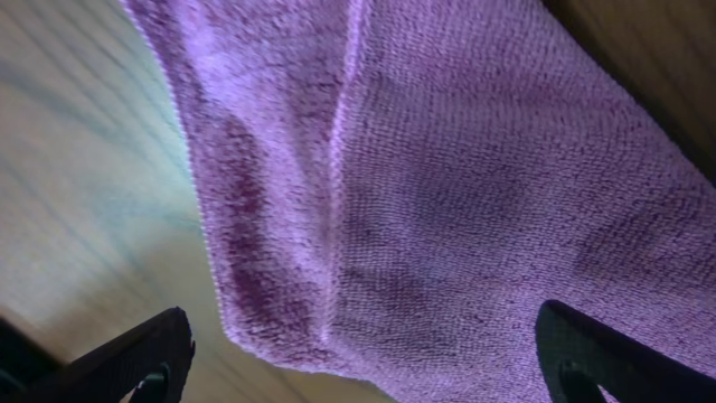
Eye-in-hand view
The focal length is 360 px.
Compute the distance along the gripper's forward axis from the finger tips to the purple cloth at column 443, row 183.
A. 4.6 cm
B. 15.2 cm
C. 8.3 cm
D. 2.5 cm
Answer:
D.
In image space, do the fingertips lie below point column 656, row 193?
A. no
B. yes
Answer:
B.
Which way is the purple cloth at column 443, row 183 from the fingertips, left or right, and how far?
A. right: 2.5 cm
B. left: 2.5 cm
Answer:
A.
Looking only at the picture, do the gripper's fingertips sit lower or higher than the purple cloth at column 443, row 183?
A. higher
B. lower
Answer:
B.
